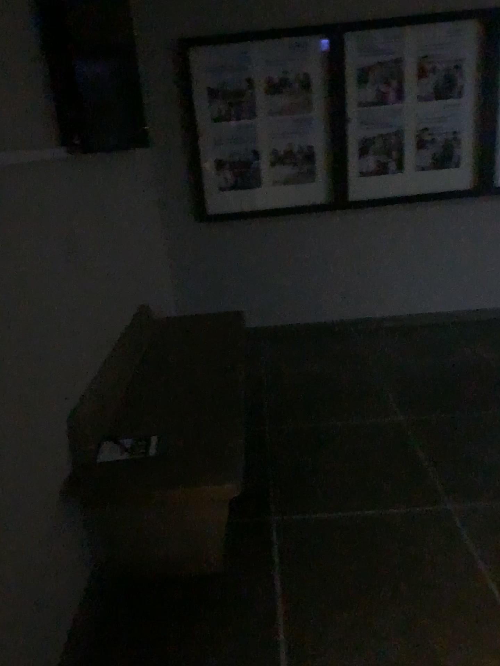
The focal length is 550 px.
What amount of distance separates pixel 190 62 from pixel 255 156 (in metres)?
0.70

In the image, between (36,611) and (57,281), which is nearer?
(36,611)

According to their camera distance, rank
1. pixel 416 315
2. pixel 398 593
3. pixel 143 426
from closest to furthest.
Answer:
pixel 398 593
pixel 143 426
pixel 416 315

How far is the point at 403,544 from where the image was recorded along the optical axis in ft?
6.39

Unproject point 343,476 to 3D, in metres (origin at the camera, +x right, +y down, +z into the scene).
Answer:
(0.41, 0.64, 2.36)

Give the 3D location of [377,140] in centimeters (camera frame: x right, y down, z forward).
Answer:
(86, -123, 367)

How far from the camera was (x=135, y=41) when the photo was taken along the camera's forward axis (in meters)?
3.42

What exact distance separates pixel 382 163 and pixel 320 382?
1.58 meters

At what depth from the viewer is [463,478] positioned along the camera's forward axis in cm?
226

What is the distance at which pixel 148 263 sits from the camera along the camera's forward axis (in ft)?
11.1

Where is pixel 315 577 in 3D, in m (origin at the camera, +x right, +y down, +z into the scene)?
(0.22, 0.84, 1.84)

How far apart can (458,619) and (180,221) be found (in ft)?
9.59

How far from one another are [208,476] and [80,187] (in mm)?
1273

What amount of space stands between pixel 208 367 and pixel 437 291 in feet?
7.37

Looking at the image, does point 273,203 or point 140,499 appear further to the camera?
point 273,203

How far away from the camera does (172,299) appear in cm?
398

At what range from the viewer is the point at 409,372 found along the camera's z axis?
128 inches

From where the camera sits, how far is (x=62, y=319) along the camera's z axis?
187 cm

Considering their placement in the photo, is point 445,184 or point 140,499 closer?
point 140,499

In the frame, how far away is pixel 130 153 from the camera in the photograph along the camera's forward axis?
318cm

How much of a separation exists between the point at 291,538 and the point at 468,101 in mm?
3001

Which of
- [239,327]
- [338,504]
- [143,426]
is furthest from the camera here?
[239,327]

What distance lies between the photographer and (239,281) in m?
3.98
